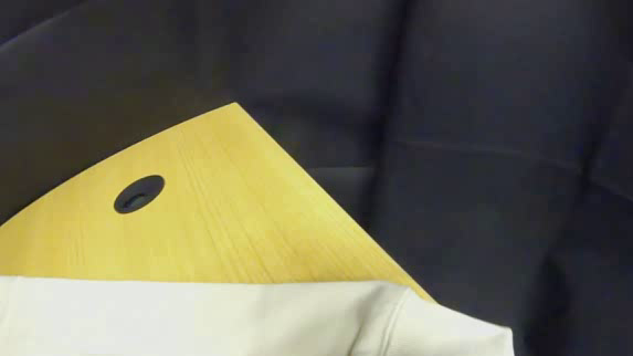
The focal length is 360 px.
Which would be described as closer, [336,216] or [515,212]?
[336,216]

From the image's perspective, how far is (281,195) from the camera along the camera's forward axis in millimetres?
256

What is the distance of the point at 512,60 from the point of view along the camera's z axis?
32.9 cm

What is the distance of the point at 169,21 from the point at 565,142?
481mm

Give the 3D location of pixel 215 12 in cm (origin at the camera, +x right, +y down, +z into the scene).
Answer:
(-12.4, -21.8, 35.7)

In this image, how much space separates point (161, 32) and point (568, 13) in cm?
43.5

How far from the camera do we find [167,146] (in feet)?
1.216

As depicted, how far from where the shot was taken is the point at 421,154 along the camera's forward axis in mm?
425

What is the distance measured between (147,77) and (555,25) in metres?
0.451

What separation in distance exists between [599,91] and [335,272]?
367mm

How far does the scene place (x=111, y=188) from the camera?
0.321 meters

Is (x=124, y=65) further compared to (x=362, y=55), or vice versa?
(x=362, y=55)

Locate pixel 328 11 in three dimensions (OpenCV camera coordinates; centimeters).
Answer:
(0.3, -22.7, 38.3)

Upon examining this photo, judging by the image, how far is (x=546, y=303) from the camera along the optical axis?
38.4 cm

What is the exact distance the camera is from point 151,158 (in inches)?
13.98

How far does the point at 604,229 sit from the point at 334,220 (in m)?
0.342

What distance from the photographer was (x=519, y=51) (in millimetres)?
321

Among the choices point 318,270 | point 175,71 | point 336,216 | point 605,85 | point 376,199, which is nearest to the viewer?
point 318,270

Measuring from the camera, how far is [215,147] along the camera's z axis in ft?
1.123

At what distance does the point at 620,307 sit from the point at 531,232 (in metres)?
0.168

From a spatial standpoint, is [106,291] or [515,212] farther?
[515,212]

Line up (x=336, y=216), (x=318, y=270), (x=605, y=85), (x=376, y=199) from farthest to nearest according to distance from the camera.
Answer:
(x=376, y=199) → (x=605, y=85) → (x=336, y=216) → (x=318, y=270)

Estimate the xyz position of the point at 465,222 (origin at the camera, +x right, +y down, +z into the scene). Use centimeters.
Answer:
(19.9, 6.4, 44.2)
